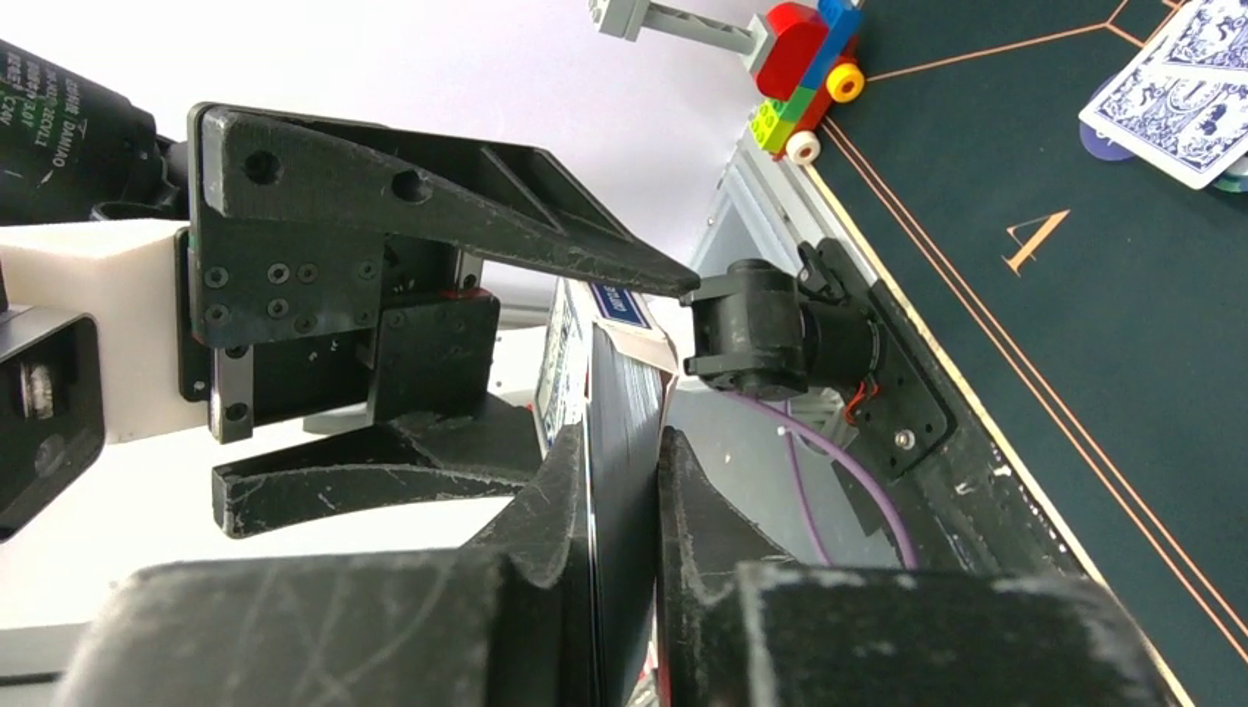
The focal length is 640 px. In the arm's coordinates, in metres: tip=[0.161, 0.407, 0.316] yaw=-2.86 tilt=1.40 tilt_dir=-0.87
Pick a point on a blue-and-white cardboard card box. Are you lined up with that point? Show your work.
Blue-and-white cardboard card box: at (570, 324)
Spot straight below the gripper: right of the picture
Offset right in the picture: about -0.035 m
Offset up in the picture: about 0.049 m
Picture right, in the arm's axes = (cos(yaw), sin(yaw)) = (cos(-2.86), sin(-2.86)) = (-0.961, -0.278)
Picture up, in the arm's axes = (-sin(yaw), cos(yaw)) = (0.278, -0.961)
Move = offset right * picture right + offset up * picture up = -0.035 * (-0.961, -0.278) + 0.049 * (0.278, -0.961) = (0.047, -0.037) m
Target = tip + move = (0.161, 0.407) + (0.047, -0.037) = (0.208, 0.370) m
Length of the move = sqrt(0.047^2 + (-0.037)^2) = 0.060 m
Lined up (within 0.02 m)? 0.060 >= 0.02, so no
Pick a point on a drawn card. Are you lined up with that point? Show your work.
Drawn card: at (1172, 117)
Spot straight below the gripper: right of the picture
Offset right in the picture: about 0.008 m (measured in the arm's xy plane; from this camera angle, the point appears left of the landing spot)
Offset up in the picture: about 0.178 m
Picture right, in the arm's axes = (cos(yaw), sin(yaw)) = (cos(-2.86), sin(-2.86)) = (-0.961, -0.278)
Picture up, in the arm's axes = (-sin(yaw), cos(yaw)) = (0.278, -0.961)
Move = offset right * picture right + offset up * picture up = 0.008 * (-0.961, -0.278) + 0.178 * (0.278, -0.961) = (0.042, -0.173) m
Target = tip + move = (0.161, 0.407) + (0.042, -0.173) = (0.203, 0.234) m
Length of the move = sqrt(0.042^2 + (-0.173)^2) = 0.178 m
Lined up (within 0.02 m)? 0.178 >= 0.02, so no
